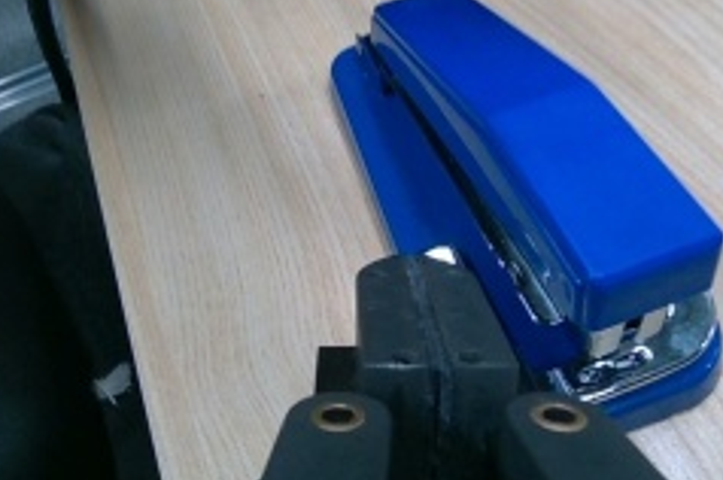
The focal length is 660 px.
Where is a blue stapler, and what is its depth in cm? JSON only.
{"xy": [517, 177], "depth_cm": 11.1}
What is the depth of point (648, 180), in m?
0.105
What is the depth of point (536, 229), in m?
0.107
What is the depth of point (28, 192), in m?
0.305
